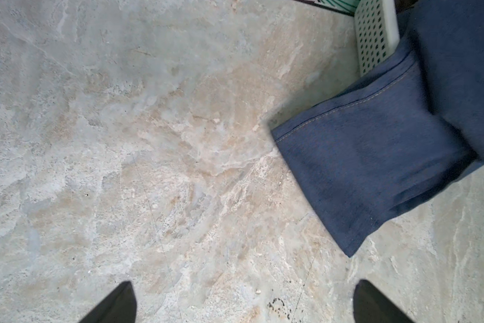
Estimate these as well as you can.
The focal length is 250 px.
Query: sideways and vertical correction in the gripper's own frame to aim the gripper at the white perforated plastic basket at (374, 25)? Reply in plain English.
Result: In the gripper's own frame, pointing the fingers straight at the white perforated plastic basket at (374, 25) calls for a shift of 7.2 in to the right and 2.8 in up.
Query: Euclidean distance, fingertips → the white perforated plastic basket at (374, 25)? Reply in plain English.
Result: The gap from the gripper tips to the white perforated plastic basket at (374, 25) is around 14.9 in.
